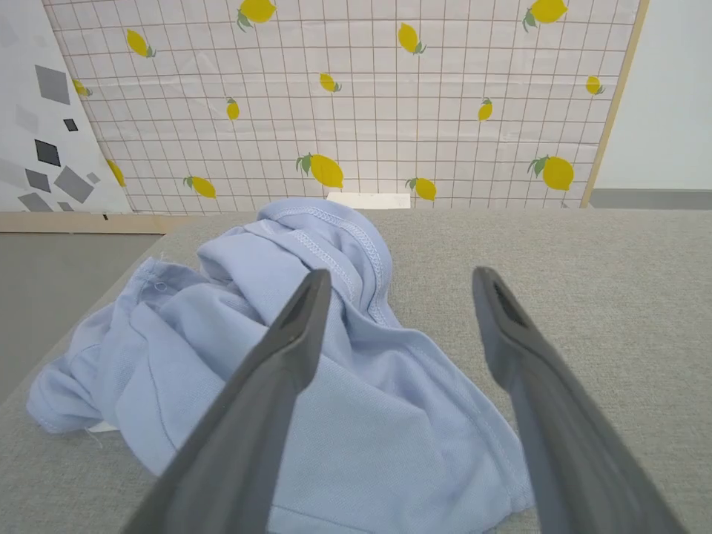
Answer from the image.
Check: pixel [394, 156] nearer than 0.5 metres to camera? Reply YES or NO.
NO

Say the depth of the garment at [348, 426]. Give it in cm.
17.8 centimetres

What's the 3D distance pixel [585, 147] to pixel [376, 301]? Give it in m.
0.780 metres

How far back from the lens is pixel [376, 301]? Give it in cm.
25.2 centimetres

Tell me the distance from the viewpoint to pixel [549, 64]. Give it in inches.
27.0 inches

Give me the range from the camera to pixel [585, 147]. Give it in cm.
77.2 centimetres

